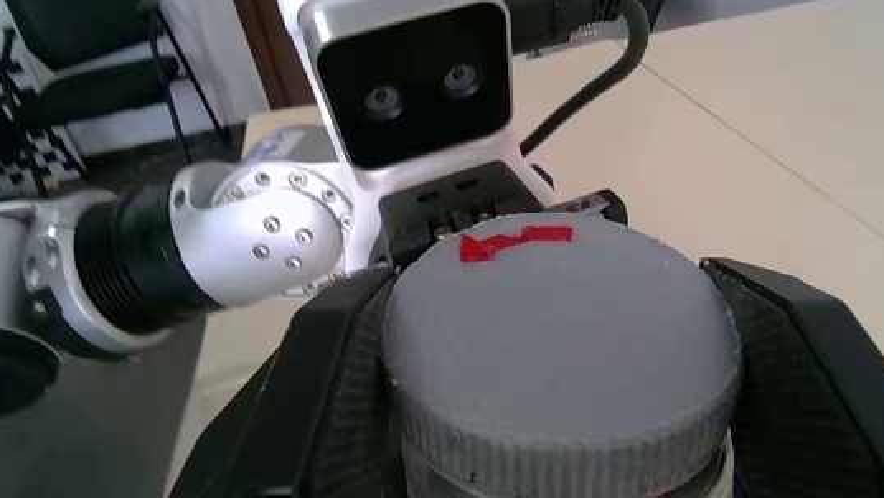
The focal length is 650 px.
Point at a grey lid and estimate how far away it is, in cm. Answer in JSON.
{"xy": [566, 373], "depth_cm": 7.6}
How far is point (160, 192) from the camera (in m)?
0.229
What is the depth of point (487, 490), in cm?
7.3
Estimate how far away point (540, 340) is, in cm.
8.1
